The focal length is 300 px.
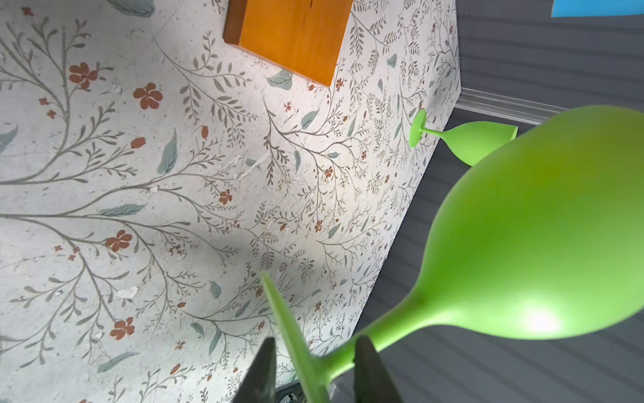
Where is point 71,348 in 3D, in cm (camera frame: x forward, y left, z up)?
(20.8, 17.3, -9.4)

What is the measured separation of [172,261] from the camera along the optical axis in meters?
0.248

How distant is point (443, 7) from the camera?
0.498m

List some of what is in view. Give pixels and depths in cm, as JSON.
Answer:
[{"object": "rack", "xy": [293, 3], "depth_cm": 22.3}]

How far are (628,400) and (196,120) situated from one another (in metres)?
0.839

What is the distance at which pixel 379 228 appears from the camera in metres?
0.632

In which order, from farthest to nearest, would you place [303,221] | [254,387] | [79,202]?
1. [303,221]
2. [79,202]
3. [254,387]

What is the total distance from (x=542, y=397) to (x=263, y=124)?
0.739m

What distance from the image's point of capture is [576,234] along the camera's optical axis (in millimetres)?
99

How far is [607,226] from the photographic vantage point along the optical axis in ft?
0.322

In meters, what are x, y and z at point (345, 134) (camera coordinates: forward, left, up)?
(0.394, -0.030, 0.084)

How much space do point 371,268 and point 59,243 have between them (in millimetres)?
575

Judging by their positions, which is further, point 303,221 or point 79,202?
point 303,221

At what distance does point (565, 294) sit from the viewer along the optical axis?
0.101 metres

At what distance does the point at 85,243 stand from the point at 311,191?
23.6cm

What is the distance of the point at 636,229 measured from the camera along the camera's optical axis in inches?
3.86

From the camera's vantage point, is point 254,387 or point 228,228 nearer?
point 254,387

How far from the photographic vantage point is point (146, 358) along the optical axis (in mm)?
263
